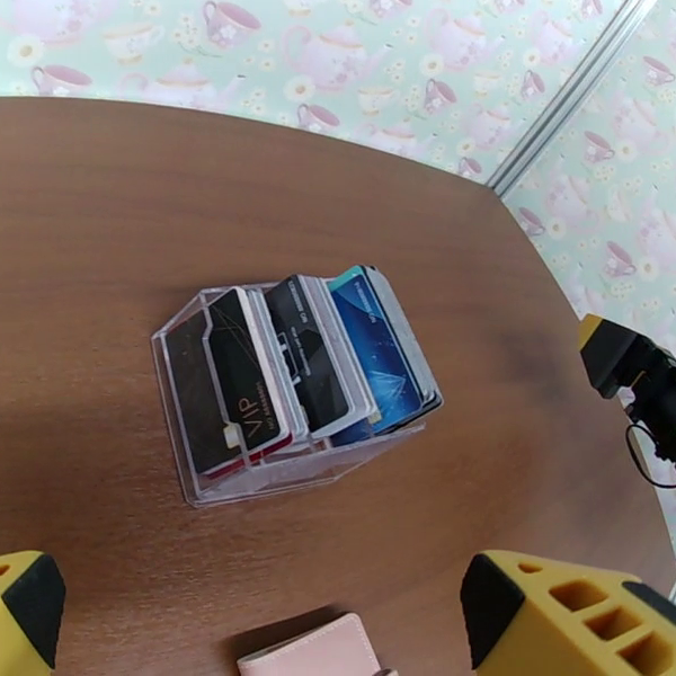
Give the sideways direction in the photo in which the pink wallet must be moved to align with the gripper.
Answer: Left
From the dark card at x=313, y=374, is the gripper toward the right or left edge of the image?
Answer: Left
